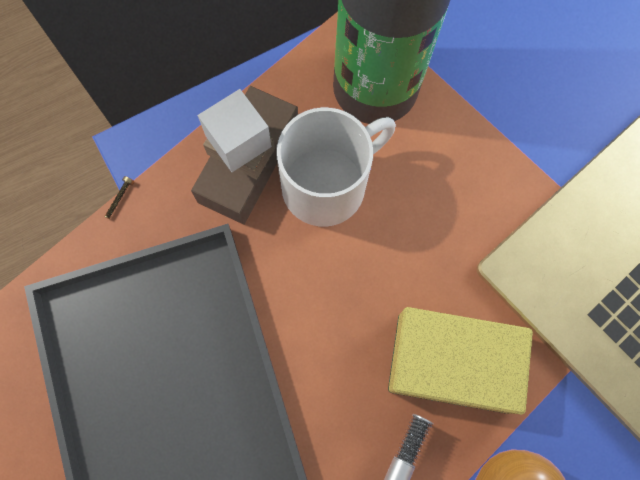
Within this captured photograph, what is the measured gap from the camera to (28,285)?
571mm

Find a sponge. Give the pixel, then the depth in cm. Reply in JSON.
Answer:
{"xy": [461, 361], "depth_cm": 54.0}

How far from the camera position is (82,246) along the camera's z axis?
603 millimetres

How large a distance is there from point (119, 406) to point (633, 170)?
530 mm

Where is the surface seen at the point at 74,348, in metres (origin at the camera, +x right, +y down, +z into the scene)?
(-0.222, 0.098, 0.575)

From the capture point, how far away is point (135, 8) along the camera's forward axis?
34.83 inches

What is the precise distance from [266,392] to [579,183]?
0.357m

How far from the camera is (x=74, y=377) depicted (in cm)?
56.9

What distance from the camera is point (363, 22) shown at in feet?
1.588

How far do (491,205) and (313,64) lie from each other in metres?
0.231

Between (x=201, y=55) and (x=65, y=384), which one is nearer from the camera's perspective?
(x=65, y=384)

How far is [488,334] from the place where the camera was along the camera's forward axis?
546 millimetres

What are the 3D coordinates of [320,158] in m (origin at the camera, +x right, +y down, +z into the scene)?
(0.000, -0.080, 0.624)

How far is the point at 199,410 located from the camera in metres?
0.563

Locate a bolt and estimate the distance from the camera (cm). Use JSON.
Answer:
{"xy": [409, 450], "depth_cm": 53.0}

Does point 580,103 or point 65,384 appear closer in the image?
point 65,384

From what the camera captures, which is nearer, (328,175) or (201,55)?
(328,175)

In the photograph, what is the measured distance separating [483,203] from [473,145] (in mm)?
61

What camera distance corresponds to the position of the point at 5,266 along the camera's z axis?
1.239m
